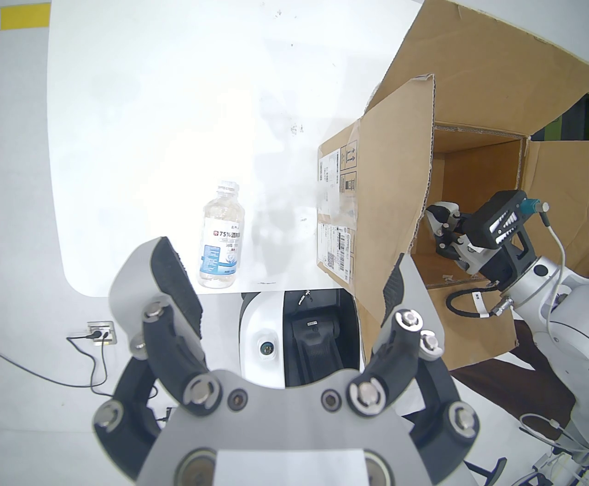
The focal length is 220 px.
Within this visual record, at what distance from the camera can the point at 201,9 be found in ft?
1.074

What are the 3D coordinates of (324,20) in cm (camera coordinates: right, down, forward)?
(6.8, -40.4, 37.0)

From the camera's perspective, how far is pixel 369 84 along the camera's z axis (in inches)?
16.23

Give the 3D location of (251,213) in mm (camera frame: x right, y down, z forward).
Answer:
(-66, -59, 416)

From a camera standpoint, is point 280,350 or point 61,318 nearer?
point 280,350

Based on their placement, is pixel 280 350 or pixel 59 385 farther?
pixel 59 385

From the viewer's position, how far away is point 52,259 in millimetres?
865

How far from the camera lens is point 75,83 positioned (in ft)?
1.024

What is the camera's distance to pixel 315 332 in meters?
0.904

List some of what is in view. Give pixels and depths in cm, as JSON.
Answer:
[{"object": "blue-and-white label", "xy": [221, 237], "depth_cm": 35.3}]

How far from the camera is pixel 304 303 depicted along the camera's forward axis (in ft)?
2.933

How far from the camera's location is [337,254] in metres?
0.351

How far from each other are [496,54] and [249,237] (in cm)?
41.6

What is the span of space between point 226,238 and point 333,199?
18.4 cm

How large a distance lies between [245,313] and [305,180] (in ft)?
1.897

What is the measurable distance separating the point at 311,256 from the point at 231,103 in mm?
317

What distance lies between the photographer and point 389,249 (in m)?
0.214

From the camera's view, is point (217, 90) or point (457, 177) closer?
point (217, 90)
